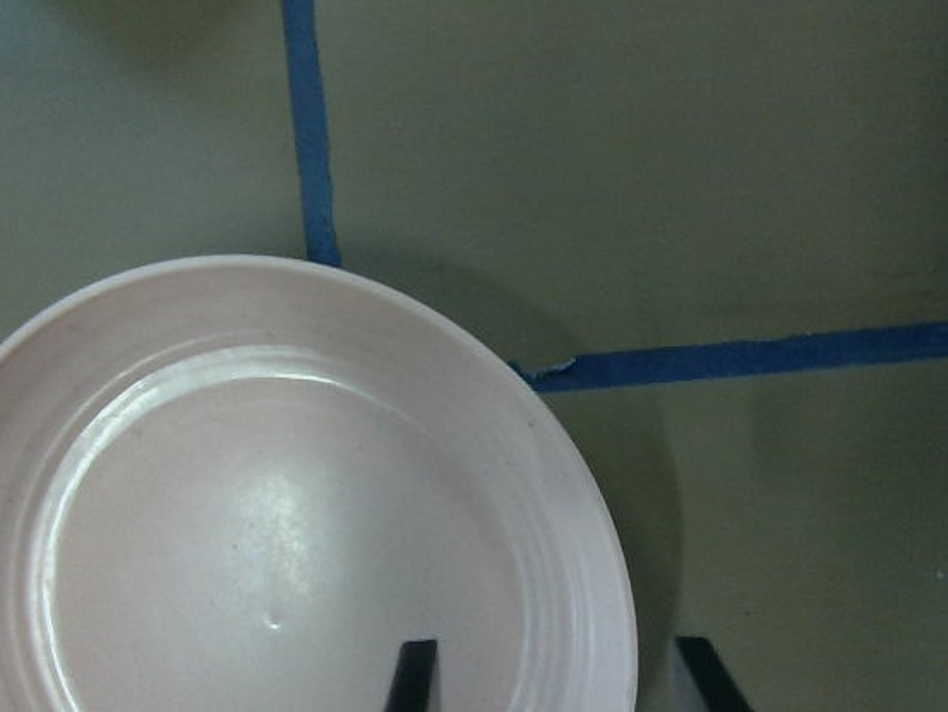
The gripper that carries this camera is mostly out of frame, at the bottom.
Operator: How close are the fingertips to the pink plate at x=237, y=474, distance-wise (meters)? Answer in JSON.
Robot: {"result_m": 0.125}
